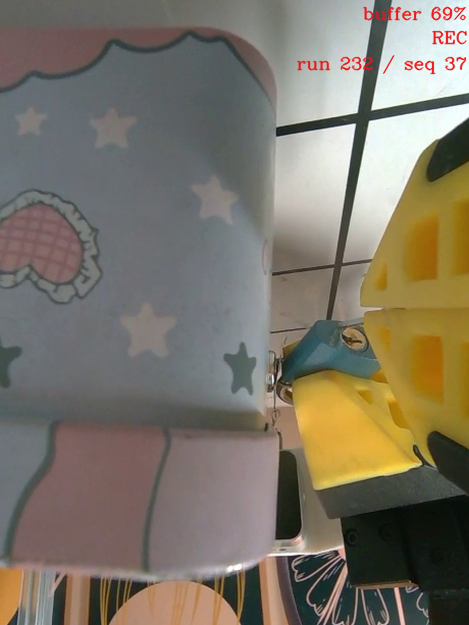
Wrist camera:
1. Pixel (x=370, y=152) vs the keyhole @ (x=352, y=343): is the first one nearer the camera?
no
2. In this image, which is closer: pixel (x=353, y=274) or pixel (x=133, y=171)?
pixel (x=133, y=171)
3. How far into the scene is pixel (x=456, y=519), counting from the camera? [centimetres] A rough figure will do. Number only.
14
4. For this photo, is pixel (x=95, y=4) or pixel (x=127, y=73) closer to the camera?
pixel (x=127, y=73)
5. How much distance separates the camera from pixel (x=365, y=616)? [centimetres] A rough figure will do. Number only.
64
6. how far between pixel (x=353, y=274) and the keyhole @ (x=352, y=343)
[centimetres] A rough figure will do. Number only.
12
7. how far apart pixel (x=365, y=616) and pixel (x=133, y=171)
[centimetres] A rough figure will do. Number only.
80
